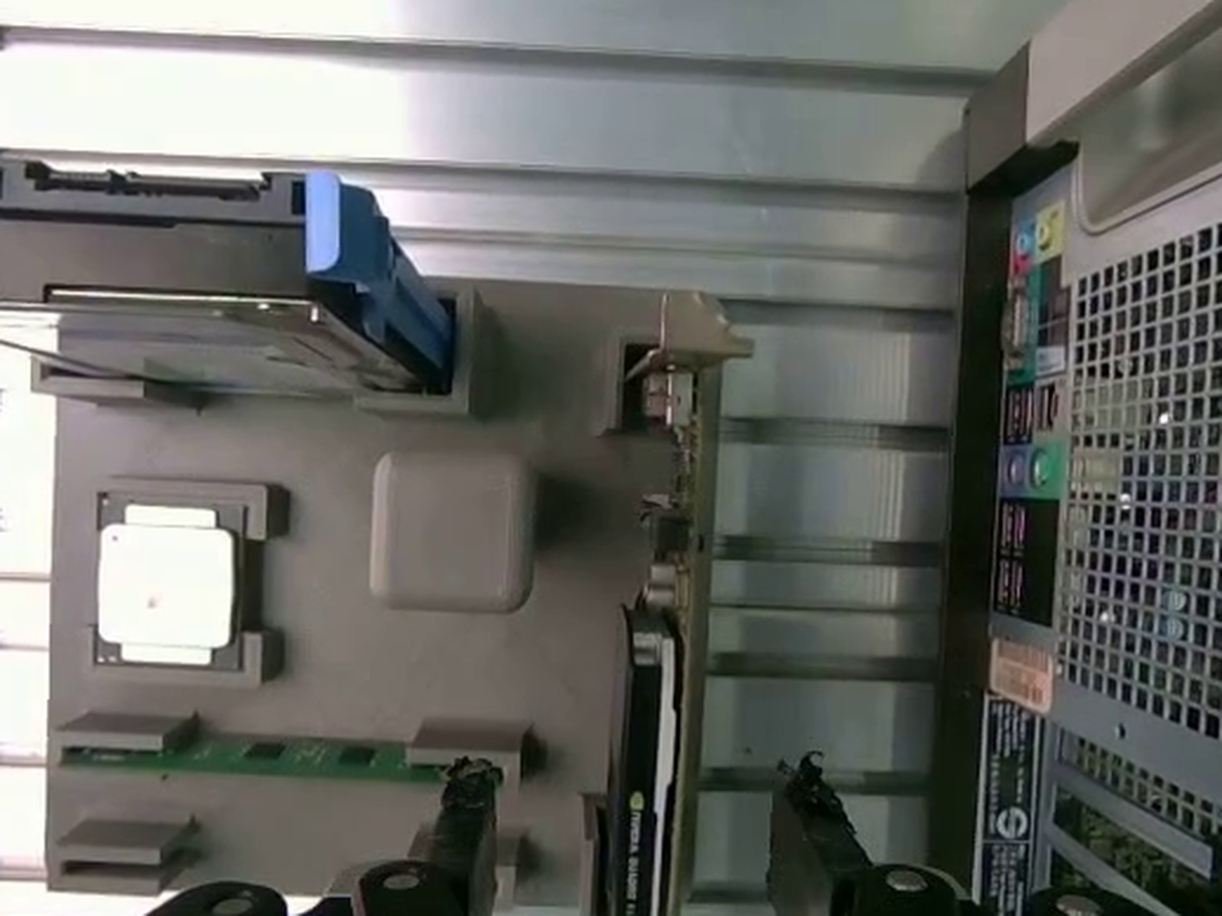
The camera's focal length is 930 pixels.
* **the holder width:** 0.03 m
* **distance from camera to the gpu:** 0.23 m
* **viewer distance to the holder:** 0.17 m
